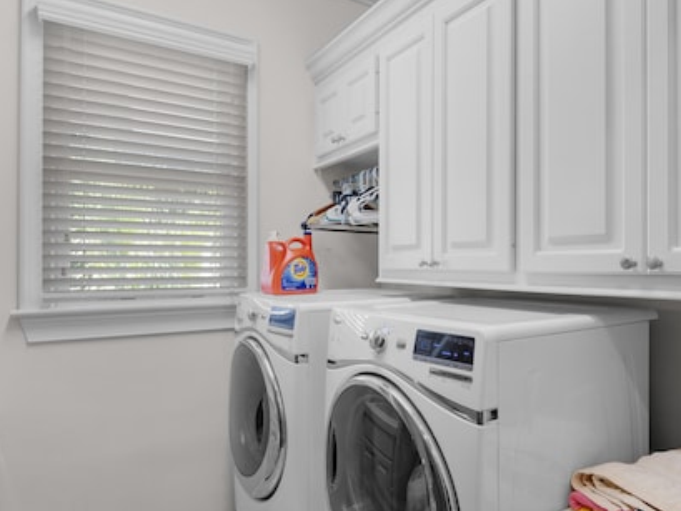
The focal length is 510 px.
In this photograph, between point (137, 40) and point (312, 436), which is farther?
point (137, 40)

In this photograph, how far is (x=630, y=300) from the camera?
5.07 ft

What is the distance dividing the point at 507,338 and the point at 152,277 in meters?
1.59

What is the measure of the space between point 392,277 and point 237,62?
1211 mm

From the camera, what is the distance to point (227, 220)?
2.35m

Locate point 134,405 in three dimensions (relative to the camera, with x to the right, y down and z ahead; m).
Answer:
(-0.82, 0.61, 2.14)

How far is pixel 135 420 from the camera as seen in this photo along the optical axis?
2144 millimetres

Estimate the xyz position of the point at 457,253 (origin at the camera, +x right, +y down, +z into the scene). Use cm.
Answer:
(39, 0, 163)

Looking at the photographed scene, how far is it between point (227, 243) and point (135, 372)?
2.13 ft

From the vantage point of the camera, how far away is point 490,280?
1.49 meters

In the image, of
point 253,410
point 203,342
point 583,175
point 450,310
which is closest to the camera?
point 583,175

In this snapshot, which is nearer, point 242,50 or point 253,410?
point 253,410

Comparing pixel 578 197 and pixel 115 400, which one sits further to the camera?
pixel 115 400

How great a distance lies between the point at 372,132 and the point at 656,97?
121 centimetres

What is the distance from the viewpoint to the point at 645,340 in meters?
1.32

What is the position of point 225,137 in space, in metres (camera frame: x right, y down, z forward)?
(-0.50, -0.53, 2.36)

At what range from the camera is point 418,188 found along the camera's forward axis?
71.0 inches

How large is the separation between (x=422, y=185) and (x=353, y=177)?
27.5 inches

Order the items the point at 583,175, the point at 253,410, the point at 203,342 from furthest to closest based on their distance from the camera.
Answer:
the point at 203,342
the point at 253,410
the point at 583,175

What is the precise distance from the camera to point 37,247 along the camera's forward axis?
1.99 m

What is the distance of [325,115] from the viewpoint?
2473 mm

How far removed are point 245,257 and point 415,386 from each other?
1.38 m

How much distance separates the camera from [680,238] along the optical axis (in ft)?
3.26
